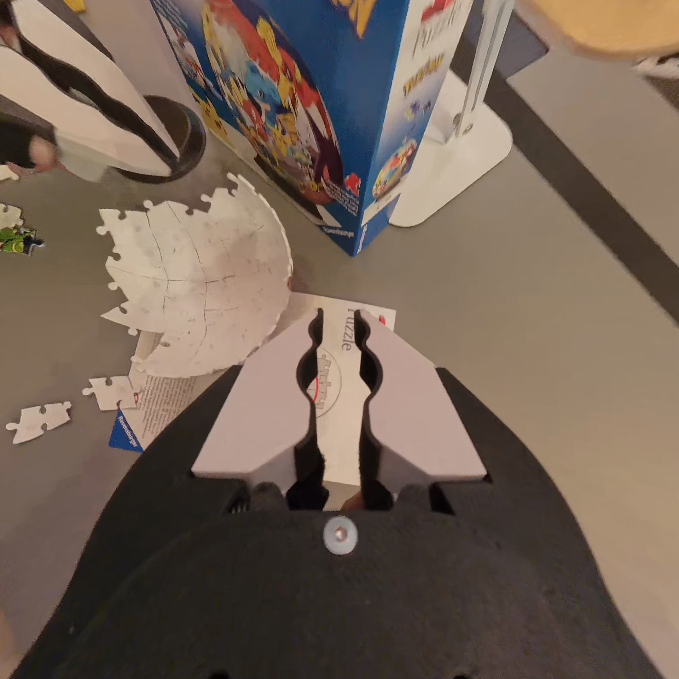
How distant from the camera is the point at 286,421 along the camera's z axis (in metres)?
0.07

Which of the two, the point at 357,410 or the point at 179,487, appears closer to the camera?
the point at 179,487

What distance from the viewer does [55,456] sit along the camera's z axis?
22.0cm

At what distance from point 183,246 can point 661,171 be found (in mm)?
477

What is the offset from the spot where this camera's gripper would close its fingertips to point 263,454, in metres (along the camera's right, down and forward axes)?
(-0.018, 0.042, -0.086)

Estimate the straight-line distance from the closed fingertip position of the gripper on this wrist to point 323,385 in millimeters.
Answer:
104

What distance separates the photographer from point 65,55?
0.527ft

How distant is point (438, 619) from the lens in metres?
0.04

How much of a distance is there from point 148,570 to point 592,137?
1.528ft

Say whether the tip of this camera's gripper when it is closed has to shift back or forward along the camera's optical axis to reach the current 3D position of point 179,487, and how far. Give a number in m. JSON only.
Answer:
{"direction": "back", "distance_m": 0.093}

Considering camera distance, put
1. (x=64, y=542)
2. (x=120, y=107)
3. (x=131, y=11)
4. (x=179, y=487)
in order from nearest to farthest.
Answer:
(x=179, y=487)
(x=120, y=107)
(x=64, y=542)
(x=131, y=11)

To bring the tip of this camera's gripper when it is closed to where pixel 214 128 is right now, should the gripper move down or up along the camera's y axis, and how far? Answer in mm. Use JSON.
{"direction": "up", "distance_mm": 182}

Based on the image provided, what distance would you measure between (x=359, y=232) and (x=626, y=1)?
15.3cm

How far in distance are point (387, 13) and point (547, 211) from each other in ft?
0.88

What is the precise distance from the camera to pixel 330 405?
238mm

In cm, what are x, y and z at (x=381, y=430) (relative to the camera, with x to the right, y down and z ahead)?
(1.1, 2.3, 7.3)

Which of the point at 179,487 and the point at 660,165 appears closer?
the point at 179,487

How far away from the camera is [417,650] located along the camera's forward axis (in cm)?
3.8

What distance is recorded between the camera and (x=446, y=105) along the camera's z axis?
0.947 feet

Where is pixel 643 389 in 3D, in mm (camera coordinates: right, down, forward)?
(271, 44, 254)

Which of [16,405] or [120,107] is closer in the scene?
[120,107]

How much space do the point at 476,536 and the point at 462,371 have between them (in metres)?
0.22

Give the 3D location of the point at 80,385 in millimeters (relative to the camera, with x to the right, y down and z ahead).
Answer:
(-209, 37, 230)

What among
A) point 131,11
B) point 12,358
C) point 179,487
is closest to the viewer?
point 179,487

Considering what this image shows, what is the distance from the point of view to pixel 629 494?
237 millimetres

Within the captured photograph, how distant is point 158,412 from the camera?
22.9 centimetres

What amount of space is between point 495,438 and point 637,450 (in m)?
0.28
